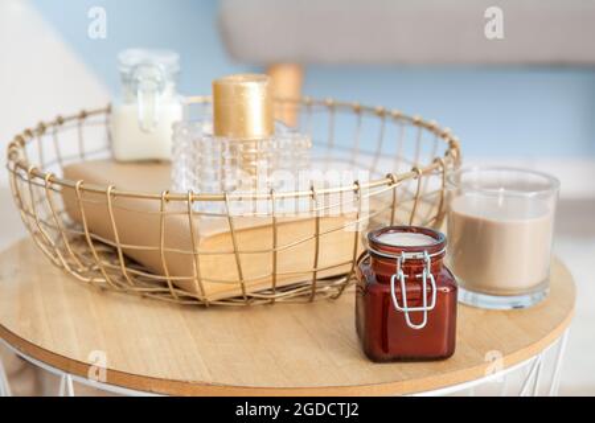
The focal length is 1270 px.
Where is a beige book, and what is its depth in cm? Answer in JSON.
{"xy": [208, 234], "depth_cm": 85.2}
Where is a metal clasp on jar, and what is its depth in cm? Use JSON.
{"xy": [405, 290], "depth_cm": 78.0}
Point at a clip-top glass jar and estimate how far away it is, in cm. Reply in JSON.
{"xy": [406, 296], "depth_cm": 78.2}
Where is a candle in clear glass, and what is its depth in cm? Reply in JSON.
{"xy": [501, 235], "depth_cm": 88.0}
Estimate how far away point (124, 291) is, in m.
0.905
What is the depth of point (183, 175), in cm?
95.3
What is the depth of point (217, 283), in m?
0.866
